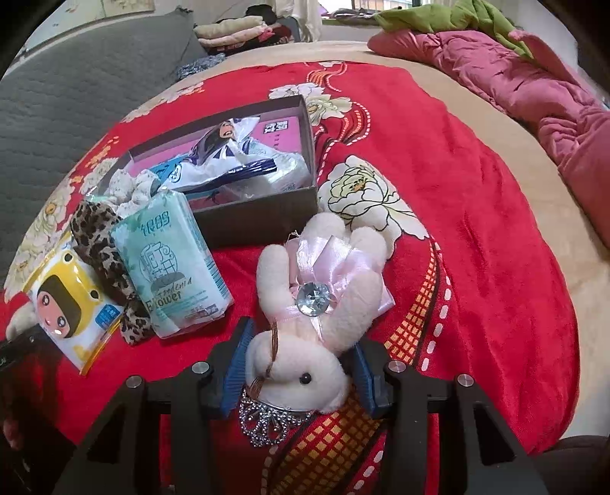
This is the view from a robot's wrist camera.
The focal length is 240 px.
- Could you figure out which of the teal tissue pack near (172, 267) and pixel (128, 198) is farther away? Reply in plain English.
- Pixel (128, 198), it's more distant.
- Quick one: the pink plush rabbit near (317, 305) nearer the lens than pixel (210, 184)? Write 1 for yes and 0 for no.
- 1
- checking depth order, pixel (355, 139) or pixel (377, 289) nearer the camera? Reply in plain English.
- Going with pixel (377, 289).
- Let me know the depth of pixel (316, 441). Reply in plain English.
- 8.5cm or so.
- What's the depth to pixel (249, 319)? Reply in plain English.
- Close to 10.7cm.
